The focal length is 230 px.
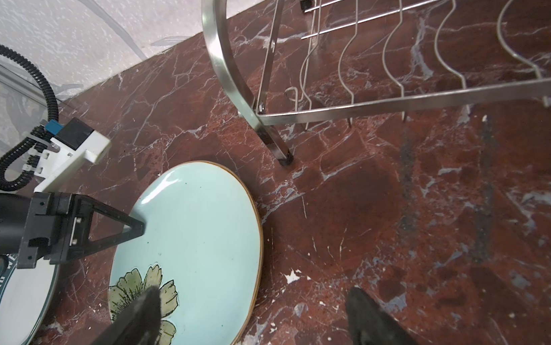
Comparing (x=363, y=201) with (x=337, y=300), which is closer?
(x=337, y=300)

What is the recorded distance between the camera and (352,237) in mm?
199

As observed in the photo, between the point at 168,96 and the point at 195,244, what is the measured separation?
0.264 meters

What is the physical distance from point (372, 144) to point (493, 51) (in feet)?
0.396

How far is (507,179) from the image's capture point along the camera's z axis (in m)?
0.179

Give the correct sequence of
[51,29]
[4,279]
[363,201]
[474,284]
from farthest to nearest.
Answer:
[51,29] > [4,279] > [363,201] > [474,284]

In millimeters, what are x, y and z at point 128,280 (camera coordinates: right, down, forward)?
(-177, 121, 256)

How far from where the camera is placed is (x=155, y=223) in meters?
0.274

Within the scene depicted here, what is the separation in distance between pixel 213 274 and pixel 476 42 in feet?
1.043

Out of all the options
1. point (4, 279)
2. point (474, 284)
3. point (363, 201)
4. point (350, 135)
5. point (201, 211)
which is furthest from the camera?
point (4, 279)

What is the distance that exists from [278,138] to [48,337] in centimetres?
40.2

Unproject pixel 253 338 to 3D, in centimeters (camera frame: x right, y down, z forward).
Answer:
(-2.0, 13.2, 19.6)

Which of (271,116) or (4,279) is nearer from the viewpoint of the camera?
(271,116)

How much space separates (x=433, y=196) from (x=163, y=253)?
10.77 inches

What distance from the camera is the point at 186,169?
0.888ft

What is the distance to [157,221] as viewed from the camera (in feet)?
0.898

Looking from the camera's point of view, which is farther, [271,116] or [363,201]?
[363,201]

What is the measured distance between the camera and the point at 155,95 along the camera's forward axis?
1.309ft

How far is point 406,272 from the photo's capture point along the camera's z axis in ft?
0.585

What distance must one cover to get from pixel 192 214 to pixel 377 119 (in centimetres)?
21.9

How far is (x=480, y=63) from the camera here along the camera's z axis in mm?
215

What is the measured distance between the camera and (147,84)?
16.75 inches

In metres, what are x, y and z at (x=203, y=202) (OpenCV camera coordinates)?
(-0.085, 0.033, 0.256)
